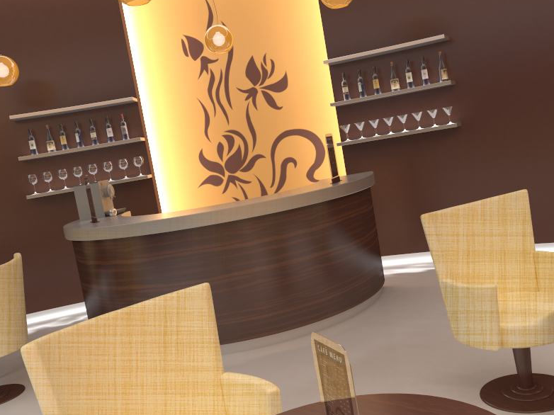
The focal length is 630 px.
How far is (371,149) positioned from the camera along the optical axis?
6.76 m

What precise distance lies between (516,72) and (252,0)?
3247mm

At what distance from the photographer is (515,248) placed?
11.4ft

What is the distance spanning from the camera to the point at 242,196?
310 inches

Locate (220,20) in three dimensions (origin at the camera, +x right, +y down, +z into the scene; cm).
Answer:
(-68, -227, 766)

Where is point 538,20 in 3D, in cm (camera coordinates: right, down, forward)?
(245, -175, 584)

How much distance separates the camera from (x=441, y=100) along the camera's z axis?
641cm

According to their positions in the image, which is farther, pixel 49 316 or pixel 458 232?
pixel 49 316

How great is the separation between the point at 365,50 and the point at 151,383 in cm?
507

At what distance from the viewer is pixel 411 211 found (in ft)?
22.0

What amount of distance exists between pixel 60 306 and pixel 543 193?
17.5 feet

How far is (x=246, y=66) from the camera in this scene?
7671mm

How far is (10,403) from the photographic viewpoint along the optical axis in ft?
14.8

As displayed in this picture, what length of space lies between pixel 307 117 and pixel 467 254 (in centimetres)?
442

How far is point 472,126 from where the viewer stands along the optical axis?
6.31 metres

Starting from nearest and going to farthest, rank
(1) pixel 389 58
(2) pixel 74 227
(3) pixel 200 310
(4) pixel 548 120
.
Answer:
(3) pixel 200 310 < (2) pixel 74 227 < (4) pixel 548 120 < (1) pixel 389 58

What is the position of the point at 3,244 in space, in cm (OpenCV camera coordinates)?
(-303, 41, 701)

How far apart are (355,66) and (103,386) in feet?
16.9

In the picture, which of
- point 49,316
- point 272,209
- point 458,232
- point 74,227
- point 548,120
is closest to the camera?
point 458,232

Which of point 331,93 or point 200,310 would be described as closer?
point 200,310

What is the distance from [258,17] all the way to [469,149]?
301cm

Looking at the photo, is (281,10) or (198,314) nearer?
(198,314)

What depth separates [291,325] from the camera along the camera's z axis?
4794mm
